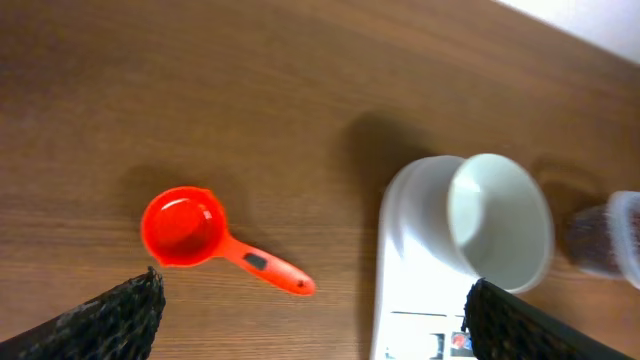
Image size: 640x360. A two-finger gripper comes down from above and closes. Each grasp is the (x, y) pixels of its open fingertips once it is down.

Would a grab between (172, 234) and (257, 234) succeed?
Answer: No

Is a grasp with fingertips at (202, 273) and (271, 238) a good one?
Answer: No

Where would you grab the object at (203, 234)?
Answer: [[205, 276], [227, 195]]

